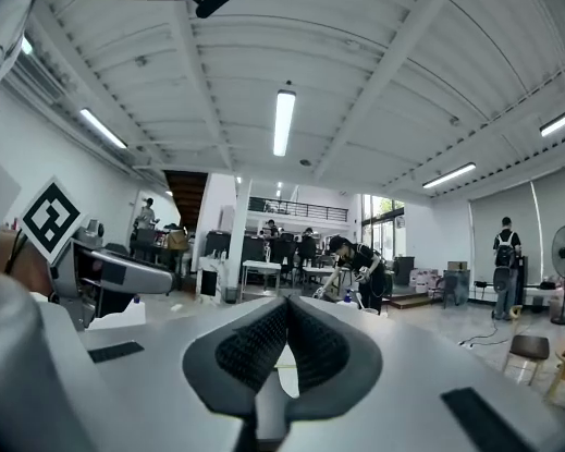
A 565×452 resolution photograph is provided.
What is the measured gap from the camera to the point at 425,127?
1.775 metres

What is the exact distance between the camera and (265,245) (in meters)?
3.997

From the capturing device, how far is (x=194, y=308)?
100.84 inches

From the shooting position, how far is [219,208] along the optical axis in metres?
4.871

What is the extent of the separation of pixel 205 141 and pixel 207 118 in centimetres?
94.7

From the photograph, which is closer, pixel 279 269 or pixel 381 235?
pixel 279 269

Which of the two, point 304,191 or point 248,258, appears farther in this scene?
point 304,191

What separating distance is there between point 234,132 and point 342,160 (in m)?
2.242

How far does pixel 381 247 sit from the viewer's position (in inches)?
220.81

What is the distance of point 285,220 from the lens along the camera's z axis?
19.467 feet

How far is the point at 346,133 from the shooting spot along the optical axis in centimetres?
210.6

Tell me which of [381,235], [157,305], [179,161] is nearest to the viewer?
[157,305]

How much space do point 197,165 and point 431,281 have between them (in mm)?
6773

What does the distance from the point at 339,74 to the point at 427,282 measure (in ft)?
16.304

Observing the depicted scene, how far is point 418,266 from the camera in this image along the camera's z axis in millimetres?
4432

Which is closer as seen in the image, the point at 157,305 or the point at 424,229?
the point at 157,305

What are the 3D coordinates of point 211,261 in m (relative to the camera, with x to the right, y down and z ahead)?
(-1.358, 0.702, 3.029)

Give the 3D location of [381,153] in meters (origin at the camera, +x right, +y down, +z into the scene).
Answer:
(1.894, -1.373, 2.679)

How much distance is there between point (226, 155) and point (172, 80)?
70.51 inches

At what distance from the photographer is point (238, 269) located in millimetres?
3572

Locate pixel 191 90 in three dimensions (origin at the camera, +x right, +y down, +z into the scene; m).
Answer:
(-1.322, -1.895, 1.745)

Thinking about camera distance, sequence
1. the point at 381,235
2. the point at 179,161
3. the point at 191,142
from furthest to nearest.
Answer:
the point at 381,235, the point at 179,161, the point at 191,142

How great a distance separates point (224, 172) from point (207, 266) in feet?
7.367
